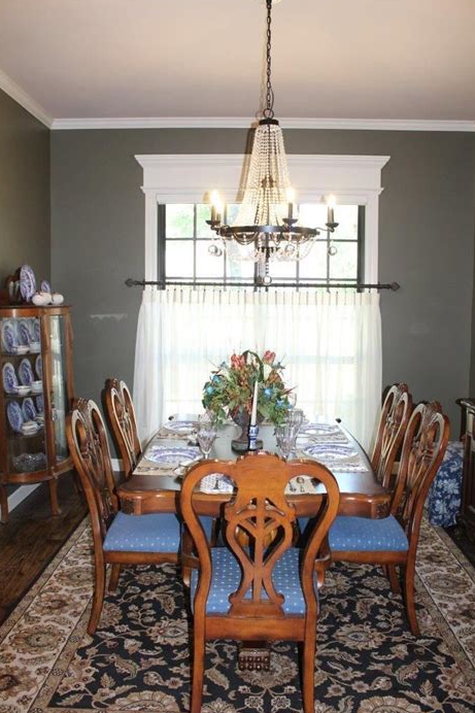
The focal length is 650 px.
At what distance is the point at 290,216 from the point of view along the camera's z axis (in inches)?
111

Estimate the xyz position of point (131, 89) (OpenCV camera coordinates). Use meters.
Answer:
(-0.68, -1.72, 4.22)

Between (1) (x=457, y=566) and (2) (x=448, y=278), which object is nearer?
(1) (x=457, y=566)

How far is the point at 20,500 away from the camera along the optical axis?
4.48m

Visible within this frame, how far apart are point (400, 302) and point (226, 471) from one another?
11.3 ft

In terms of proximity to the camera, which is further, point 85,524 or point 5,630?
point 85,524

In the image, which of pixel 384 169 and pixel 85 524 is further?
pixel 384 169

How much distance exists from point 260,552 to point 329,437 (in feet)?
4.56

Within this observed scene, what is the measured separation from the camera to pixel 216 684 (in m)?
2.44

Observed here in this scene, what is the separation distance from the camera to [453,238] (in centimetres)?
502

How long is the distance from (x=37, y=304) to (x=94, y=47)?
1.57 meters

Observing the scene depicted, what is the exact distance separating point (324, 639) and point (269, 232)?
1.74m

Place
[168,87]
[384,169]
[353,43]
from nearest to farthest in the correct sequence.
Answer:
[353,43]
[168,87]
[384,169]

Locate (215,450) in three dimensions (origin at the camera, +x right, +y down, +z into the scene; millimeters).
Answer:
(-101, 439, 3042)

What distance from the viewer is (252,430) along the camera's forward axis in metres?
2.80

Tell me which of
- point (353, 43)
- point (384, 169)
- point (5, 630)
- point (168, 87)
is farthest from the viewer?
point (384, 169)

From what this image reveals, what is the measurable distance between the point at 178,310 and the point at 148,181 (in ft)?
3.33

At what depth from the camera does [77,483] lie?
4753 millimetres

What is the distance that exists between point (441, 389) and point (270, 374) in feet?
7.97

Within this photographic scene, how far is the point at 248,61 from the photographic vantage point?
3727mm

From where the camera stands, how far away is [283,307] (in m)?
5.01

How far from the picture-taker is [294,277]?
514cm

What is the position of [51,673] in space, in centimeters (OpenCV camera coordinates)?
(-71, 121, 249)
